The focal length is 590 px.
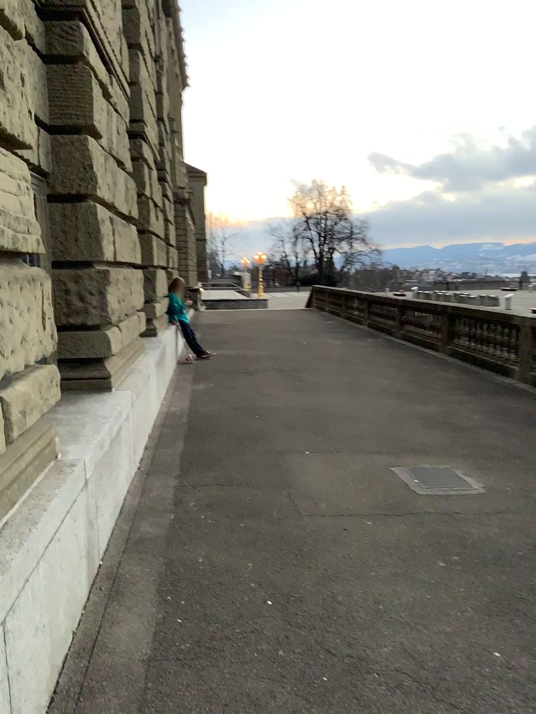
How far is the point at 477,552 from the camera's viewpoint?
3.69 metres

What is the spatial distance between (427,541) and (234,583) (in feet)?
4.35

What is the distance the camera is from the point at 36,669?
2176 mm

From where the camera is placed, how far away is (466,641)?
2789 millimetres

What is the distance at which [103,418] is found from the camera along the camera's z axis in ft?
13.5

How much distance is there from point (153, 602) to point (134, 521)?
3.27 ft

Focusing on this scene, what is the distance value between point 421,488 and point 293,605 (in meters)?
2.00

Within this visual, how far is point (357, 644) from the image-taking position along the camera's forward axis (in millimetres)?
2750

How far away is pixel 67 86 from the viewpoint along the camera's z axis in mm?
4590

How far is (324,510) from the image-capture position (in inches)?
168

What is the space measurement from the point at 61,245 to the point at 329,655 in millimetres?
3416

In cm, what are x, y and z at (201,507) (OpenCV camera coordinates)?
(-47, 113, 425)

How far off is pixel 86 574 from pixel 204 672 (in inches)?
30.2

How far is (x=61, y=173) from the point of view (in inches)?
177

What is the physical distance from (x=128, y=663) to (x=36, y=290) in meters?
1.70

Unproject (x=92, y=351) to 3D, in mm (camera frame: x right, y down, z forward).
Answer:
(-1390, 18, 4730)

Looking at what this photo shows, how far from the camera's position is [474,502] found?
448 cm

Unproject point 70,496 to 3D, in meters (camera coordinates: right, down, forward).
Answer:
(-0.89, 0.67, 2.69)
